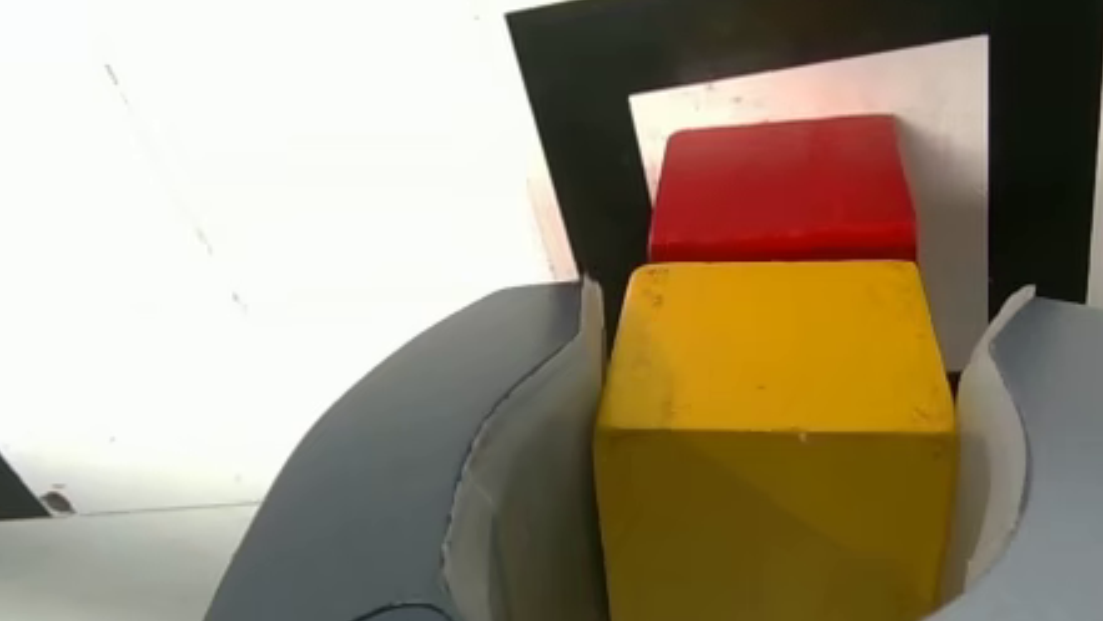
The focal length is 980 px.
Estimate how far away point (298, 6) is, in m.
0.17
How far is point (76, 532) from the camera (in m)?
0.28
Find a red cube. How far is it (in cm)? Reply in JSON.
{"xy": [797, 188], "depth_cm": 15.2}
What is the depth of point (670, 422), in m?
0.11
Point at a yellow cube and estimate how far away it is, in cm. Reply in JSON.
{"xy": [774, 430], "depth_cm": 10.6}
